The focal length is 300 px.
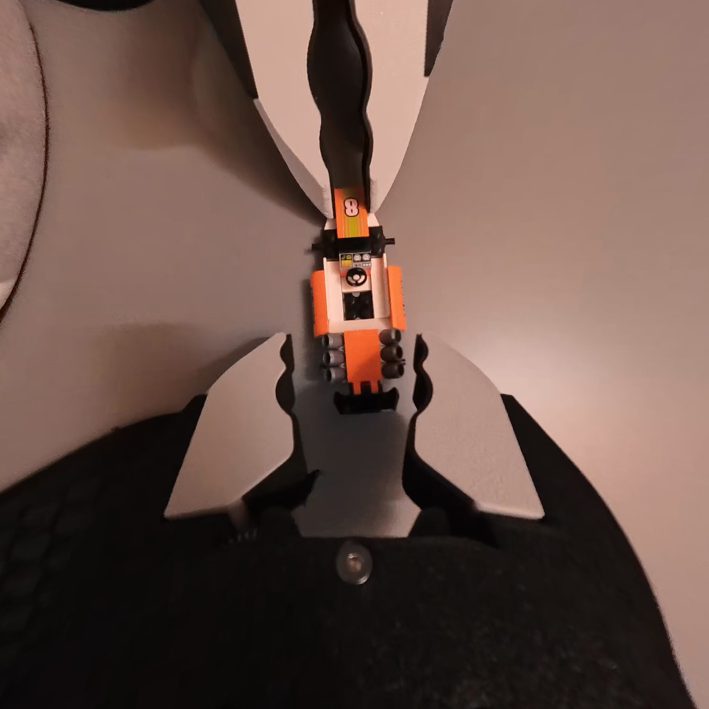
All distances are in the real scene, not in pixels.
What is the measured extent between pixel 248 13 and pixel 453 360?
0.141 metres

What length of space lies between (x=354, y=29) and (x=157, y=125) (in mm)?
127

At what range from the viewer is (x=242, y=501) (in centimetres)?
6.3

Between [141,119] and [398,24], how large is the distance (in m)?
0.152

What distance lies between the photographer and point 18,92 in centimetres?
15.4

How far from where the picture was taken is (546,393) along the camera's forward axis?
0.163 m

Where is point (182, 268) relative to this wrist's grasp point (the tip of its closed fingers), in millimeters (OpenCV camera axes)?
(-96, -39, 21)

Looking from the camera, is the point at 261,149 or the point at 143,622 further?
the point at 261,149

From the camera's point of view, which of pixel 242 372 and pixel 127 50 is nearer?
pixel 242 372

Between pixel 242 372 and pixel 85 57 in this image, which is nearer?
pixel 242 372

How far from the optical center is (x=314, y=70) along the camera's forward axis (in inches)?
6.82

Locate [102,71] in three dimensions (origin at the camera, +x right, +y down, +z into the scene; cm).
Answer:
(-14.6, -16.3, 17.2)

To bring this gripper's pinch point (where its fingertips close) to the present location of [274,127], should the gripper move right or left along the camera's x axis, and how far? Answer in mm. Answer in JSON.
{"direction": "left", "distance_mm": 34}

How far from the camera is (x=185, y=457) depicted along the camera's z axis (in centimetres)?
7.2

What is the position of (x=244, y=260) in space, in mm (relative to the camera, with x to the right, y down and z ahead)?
(-62, -52, 166)

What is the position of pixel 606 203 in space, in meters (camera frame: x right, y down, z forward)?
(0.144, -0.086, 0.170)

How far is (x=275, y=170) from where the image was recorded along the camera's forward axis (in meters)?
0.169

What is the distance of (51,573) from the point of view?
134 mm

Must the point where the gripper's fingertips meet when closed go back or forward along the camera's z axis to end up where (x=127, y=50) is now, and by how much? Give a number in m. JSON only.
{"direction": "forward", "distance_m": 0.028}

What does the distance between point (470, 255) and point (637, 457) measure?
5.60 inches

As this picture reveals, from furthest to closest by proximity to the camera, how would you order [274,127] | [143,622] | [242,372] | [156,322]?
[156,322] > [274,127] > [242,372] > [143,622]

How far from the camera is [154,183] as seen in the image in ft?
0.552

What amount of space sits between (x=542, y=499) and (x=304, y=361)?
0.124 metres

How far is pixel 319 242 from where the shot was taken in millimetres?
167

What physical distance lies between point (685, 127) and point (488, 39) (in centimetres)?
12.6

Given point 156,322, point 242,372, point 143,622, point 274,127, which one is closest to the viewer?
point 143,622

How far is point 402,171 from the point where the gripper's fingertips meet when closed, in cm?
10.4
